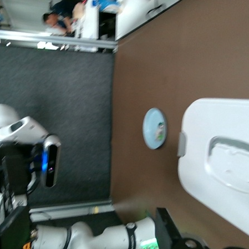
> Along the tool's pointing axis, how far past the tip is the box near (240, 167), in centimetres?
Roughly 23.0cm.
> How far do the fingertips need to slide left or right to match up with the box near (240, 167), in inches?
Roughly 10.2in to the right for the box near (240, 167).
